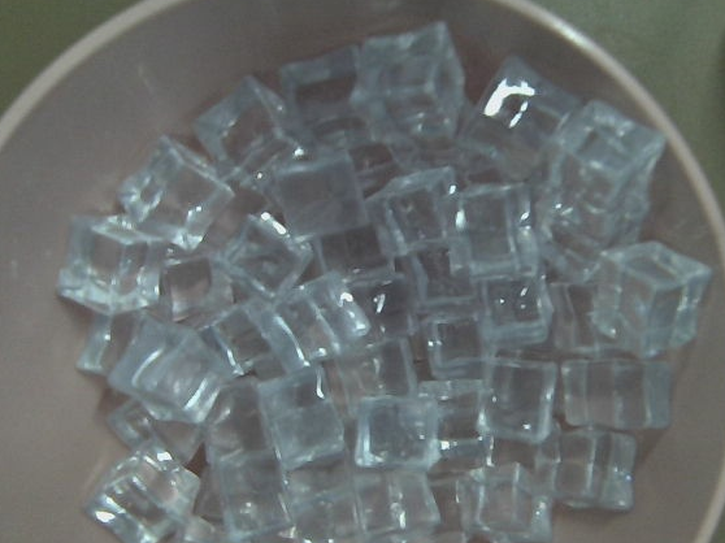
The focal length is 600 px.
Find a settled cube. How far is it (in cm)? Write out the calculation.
Position in the image: (109, 273)
Endpoints: (102, 312), (124, 218)
Apparent size = √((124 - 102)² + (312 - 218)²) = 97 px
Actual size ≈ 2.8 cm
Distance = focal length · actual size / apparent size = 600 · 2.8 / 97 = 17.3 cm
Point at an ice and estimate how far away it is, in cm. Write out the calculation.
Position in the image: (173, 198)
Endpoints: (148, 232), (200, 157)
Apparent size = √((200 - 148)² + (232 - 157)²) = 91 px
Actual size ≈ 2.7 cm
Distance = focal length · actual size / apparent size = 600 · 2.7 / 91 = 17.8 cm
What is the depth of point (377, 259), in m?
0.185
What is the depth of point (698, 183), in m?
0.148
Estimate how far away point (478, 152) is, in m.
0.172
